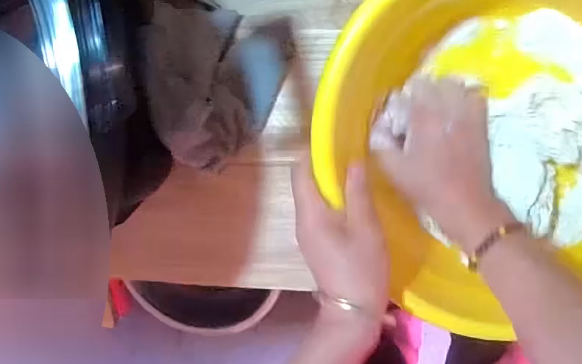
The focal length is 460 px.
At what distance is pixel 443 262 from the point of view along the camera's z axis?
34.4 cm

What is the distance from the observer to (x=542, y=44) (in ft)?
1.127

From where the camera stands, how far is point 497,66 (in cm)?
36.3

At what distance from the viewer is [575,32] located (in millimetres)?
335

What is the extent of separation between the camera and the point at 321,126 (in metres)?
0.308

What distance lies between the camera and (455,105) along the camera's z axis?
13.35 inches

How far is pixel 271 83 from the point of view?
16.41 inches

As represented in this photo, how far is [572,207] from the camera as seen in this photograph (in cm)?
36.4

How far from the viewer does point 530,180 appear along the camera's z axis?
34.0 cm
